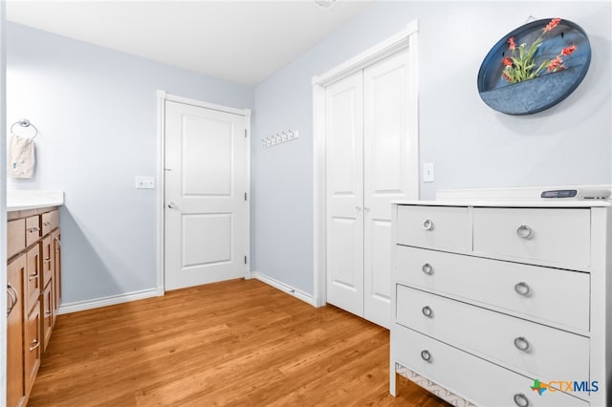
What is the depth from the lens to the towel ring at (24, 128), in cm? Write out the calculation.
Edge pixels: (10, 126), (38, 132)
True span across the line of sight: about 23.4 cm
Span in the image = sqrt((38 - 10)^2 + (132 - 126)^2) = 29 px
Focal length: about 290 px
Distance = focal length * true span / span in the image = 290 * 23.4 / 29 = 234.0 cm
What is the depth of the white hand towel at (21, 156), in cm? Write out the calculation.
Edge pixels: (22, 135), (21, 179)
True span across the line of sight: about 34.3 cm
Span in the image = sqrt((22 - 21)^2 + (179 - 135)^2) = 44 px
Distance = focal length * true span / span in the image = 290 * 34.3 / 44 = 226.1 cm
